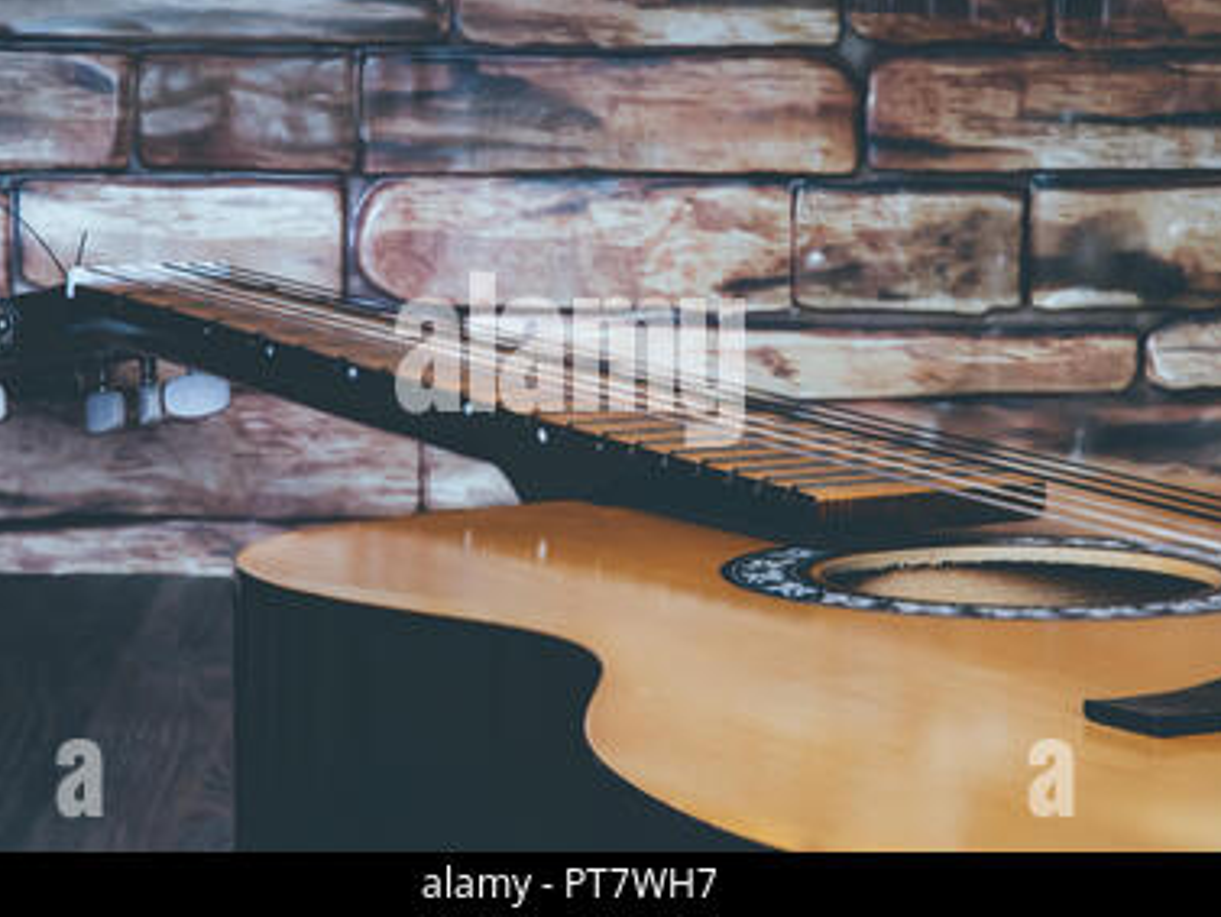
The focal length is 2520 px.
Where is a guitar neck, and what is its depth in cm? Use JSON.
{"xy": [526, 442], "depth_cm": 70.5}
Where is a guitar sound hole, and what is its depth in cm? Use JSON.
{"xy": [1021, 578], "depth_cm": 67.0}
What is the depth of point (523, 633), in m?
0.57
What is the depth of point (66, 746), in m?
0.72
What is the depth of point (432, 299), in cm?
96.3
